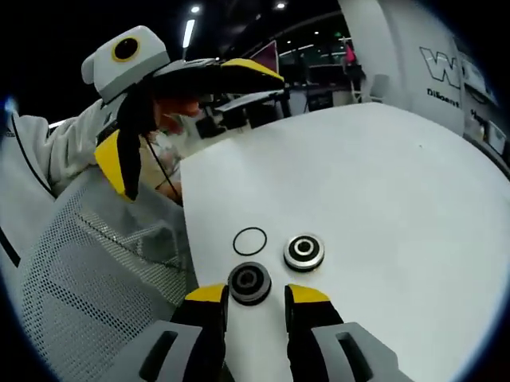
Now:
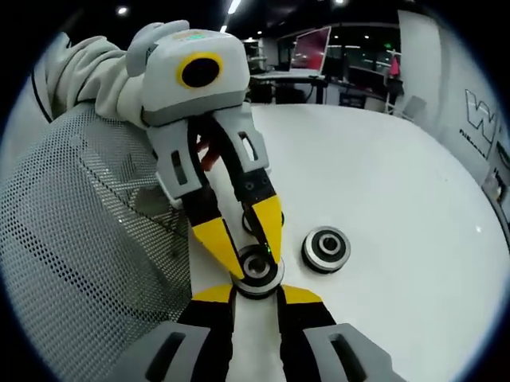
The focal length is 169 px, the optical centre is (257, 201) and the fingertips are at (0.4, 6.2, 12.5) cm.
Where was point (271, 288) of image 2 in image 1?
[262, 294]
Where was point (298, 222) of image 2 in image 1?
[278, 236]
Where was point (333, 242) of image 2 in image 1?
[306, 244]
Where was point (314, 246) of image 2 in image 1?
[291, 252]
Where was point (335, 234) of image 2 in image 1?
[307, 237]
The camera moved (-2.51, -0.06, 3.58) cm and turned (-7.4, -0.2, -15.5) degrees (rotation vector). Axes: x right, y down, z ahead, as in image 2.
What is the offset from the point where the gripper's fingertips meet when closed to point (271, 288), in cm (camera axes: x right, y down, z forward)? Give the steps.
Same point in image 1: (262, 294)
Lens distortion: too large to triangulate
Depth ≈ 11.0 cm
Right of the camera ≈ 1.0 cm
Down from the camera ≈ 6.3 cm
Offset = (right, down, depth) - fingertips = (1.0, 6.3, 11.0) - (0.4, 6.2, 12.5) = (0.6, 0.1, -1.5) cm
Between the fingers? yes
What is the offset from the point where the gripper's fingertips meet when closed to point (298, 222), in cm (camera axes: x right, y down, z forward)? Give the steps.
Same point in image 1: (278, 236)
Lens distortion: small
Corrected for the turn = (278, 236) rotated by (7.4, 0.2, 15.5) degrees = (271, 218)
Disparity in x = 271 - 298 = -27 px
Pixels from centre = 271 - 257 = 14 px
Depth = (focal length × move right - pixels from centre × move ahead) / disparity = (169 × (-2.51) - 14 × 3.58) / (-27) = (-424.19 - 50.12) / (-27) = -474.31 / (-27) = 17.6 cm
Right of the camera = (x - centre x) × depth / focal length = (298 - 257) × 17.6 / 169 = 4.3 cm
Down from the camera = (y - centre y) × depth / focal length = (222 - 201) × 17.6 / 169 = 2.2 cm
Offset = (right, down, depth) - fingertips = (4.3, 2.2, 17.6) - (0.4, 6.2, 12.5) = (3.9, -4.0, 5.1) cm
Between the fingers? no
